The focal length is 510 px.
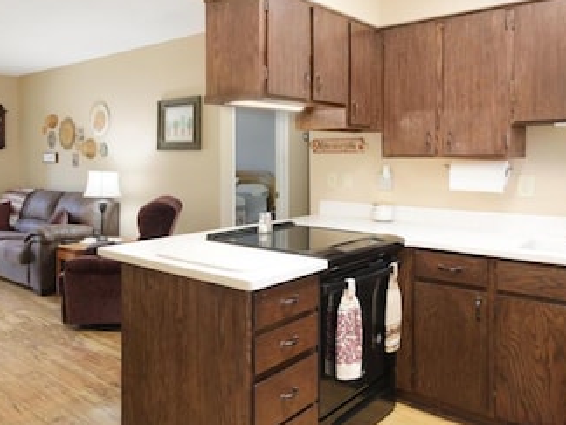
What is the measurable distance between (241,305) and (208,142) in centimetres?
301

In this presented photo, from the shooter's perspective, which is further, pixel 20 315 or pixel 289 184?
pixel 289 184

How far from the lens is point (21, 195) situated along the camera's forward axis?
5.98 metres

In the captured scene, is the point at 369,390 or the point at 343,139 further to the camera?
the point at 343,139

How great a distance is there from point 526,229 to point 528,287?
0.59m

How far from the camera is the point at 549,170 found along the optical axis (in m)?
2.94

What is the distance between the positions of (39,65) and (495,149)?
5.26 metres

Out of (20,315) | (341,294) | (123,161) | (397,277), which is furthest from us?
(123,161)

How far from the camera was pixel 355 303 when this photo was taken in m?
2.31

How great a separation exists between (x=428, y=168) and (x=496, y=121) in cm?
53

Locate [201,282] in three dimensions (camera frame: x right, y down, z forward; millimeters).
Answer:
(-315, 256, 1913)

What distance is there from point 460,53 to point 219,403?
2234mm

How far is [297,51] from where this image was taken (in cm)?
251

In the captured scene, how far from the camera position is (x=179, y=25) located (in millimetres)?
4202

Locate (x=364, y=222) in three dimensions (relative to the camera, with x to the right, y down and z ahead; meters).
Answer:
(0.48, 0.05, 3.33)

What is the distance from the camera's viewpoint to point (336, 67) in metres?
2.82

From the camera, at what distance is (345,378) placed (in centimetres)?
233

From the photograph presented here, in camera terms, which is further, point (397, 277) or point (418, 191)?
point (418, 191)

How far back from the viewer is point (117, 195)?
5046 millimetres

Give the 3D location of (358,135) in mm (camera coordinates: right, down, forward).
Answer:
(485, -528, 3466)

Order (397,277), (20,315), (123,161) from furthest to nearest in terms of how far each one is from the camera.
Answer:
(123,161), (20,315), (397,277)

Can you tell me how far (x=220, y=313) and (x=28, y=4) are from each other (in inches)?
117

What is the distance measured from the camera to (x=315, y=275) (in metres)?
2.16
